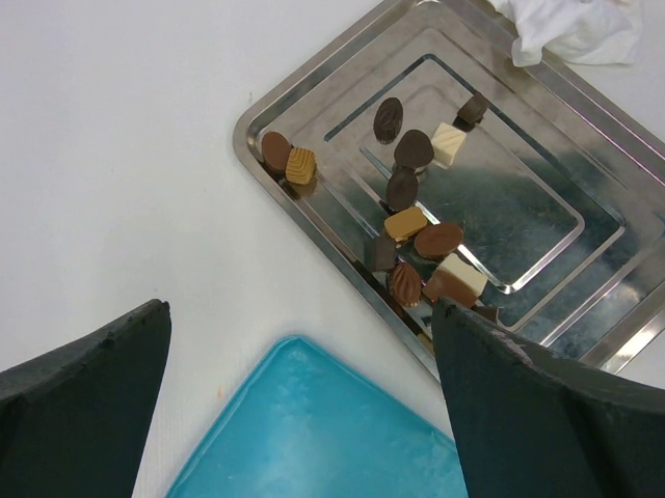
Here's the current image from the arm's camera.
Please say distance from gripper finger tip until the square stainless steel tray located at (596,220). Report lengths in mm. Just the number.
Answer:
308
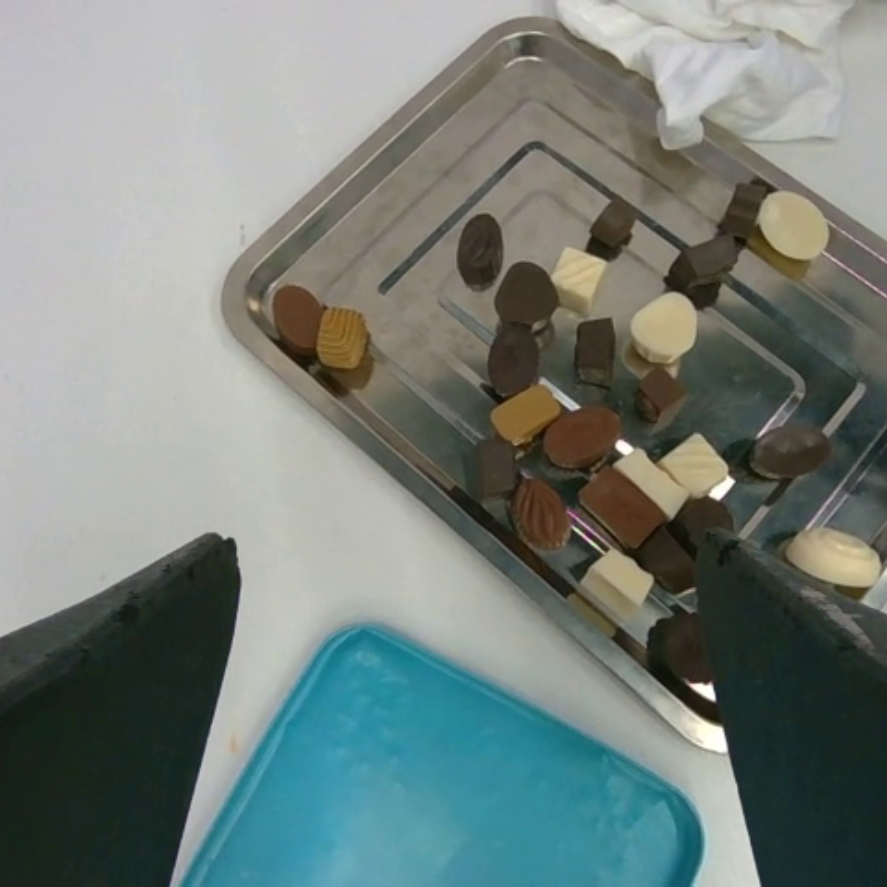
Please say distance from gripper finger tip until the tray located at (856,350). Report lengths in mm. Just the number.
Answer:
322
